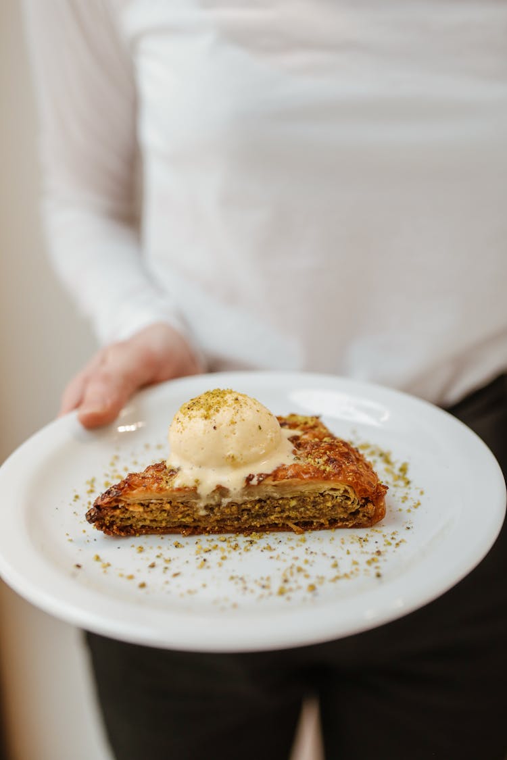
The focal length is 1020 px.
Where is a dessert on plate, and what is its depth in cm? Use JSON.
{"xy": [244, 477], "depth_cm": 49.5}
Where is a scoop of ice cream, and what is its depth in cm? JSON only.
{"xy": [223, 431], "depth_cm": 49.3}
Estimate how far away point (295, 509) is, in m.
0.50
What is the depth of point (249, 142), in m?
0.59
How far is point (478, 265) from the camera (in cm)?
58.7
